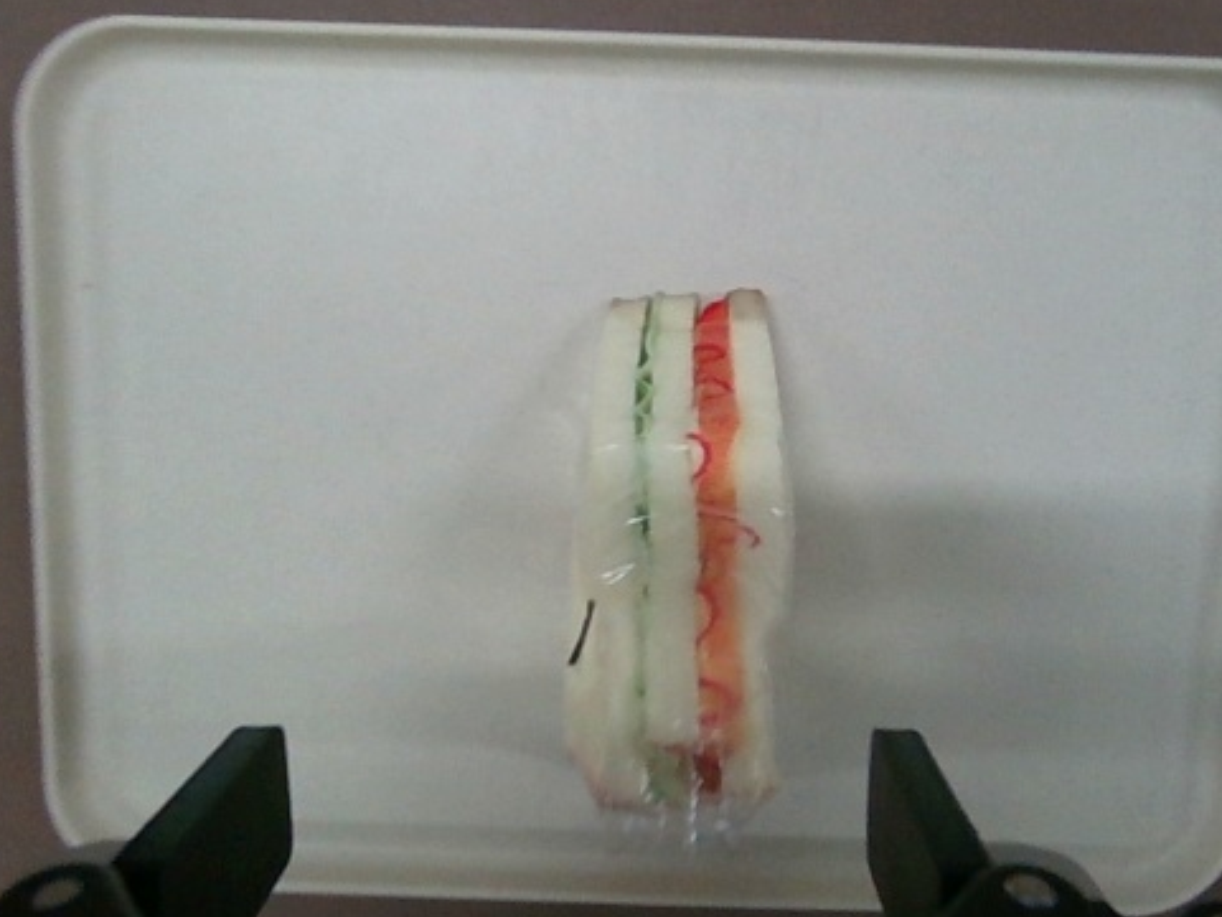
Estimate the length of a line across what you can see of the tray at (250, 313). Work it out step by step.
Real size ≈ 26.9 cm
Edges: (640, 902), (670, 39)
Size in the image = sqrt((670 - 640)^2 + (902 - 39)^2) = 864 px
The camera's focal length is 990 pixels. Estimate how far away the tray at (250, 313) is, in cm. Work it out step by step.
Depth = focal length * real size / size in the image = 990 * 26.9 / 864 = 30.8 cm
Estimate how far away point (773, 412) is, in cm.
25.5
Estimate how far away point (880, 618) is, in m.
0.31
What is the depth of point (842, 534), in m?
0.30
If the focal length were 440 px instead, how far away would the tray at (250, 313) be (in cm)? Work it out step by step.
Depth = focal length * real size / size in the image = 440 * 26.9 / 864 = 13.7 cm
